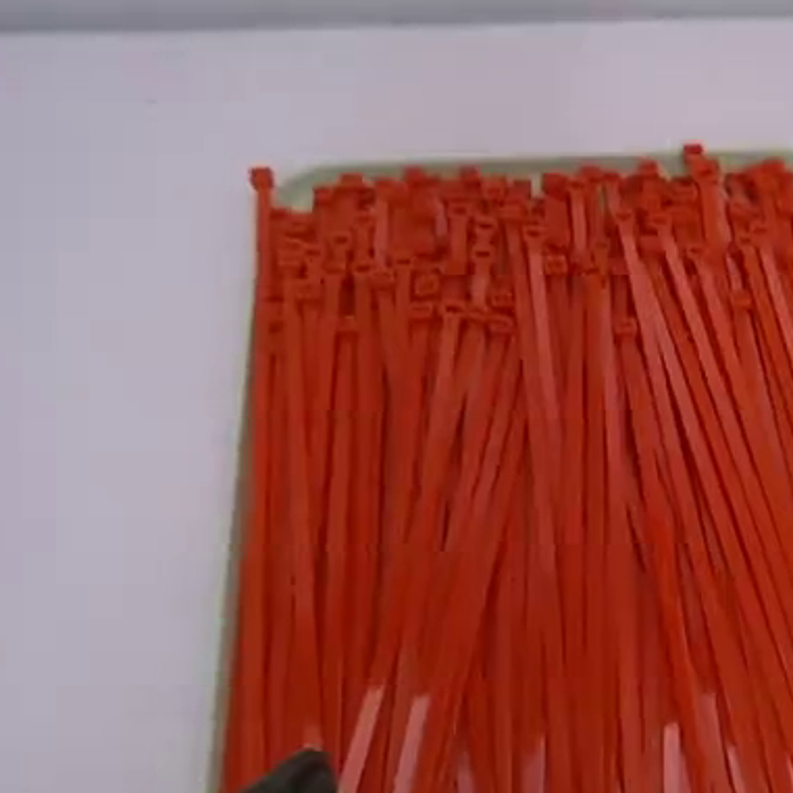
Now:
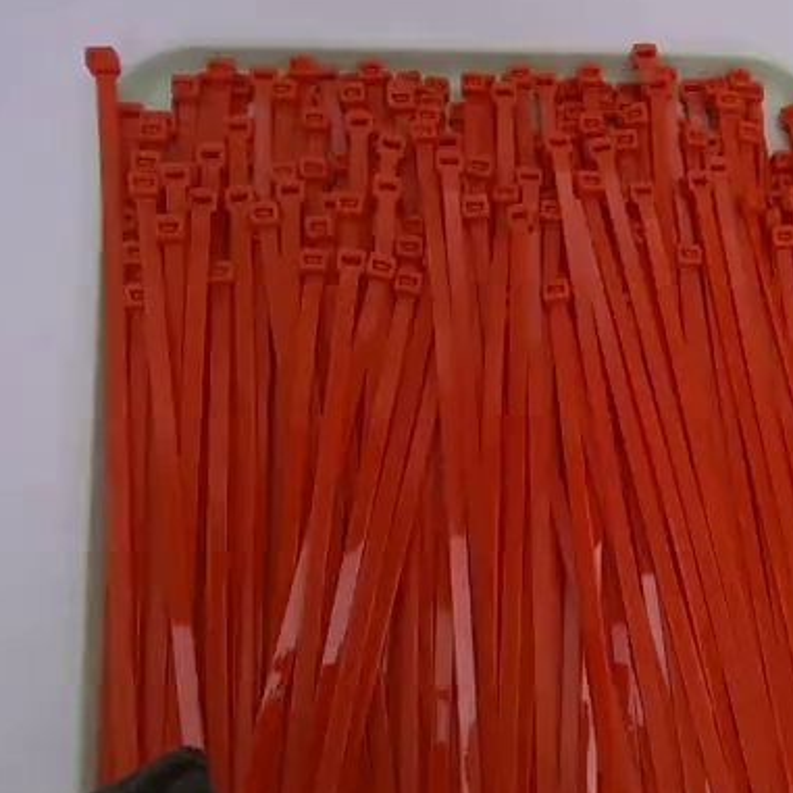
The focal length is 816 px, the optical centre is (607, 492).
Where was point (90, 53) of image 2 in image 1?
[253, 172]
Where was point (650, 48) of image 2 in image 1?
[697, 147]
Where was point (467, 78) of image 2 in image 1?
[546, 176]
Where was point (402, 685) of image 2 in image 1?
[496, 656]
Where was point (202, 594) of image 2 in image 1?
[323, 578]
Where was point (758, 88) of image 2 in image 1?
[791, 173]
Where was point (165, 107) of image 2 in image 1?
[307, 208]
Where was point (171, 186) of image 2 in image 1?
[310, 263]
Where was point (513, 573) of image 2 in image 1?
[595, 557]
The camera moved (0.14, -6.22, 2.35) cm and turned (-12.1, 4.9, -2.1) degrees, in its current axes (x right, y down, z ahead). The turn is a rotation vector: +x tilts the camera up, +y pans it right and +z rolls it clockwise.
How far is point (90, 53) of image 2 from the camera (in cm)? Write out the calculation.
In image 1: (253, 172)
Lens distortion: small
Corrected for the turn = (253, 172) rotated by (12.1, -4.9, 2.1) degrees = (134, -87)
Disparity in y = -87 - 53 = -140 px
Pixels from centre = -87 - 492 = -579 px
Depth = (focal length * move down - pixels from centre * move ahead) / disparity = (816 * (-6.22) - (-579) * 2.35) / (-140) = (-5075.52 - (-1360.65)) / (-140) = -3714.87 / (-140) = 26.5 cm
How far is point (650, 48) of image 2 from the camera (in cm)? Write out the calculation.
In image 1: (697, 147)
Lens distortion: small
Corrected for the turn = (697, 147) rotated by (12.1, -4.9, 2.1) degrees = (651, -73)
Disparity in y = -73 - 48 = -121 px
Pixels from centre = -73 - 492 = -565 px
Depth = (focal length * move down - pixels from centre * move ahead) / disparity = (816 * (-6.22) - (-565) * 2.35) / (-121) = (-5075.52 - (-1327.75)) / (-121) = -3747.77 / (-121) = 31.0 cm
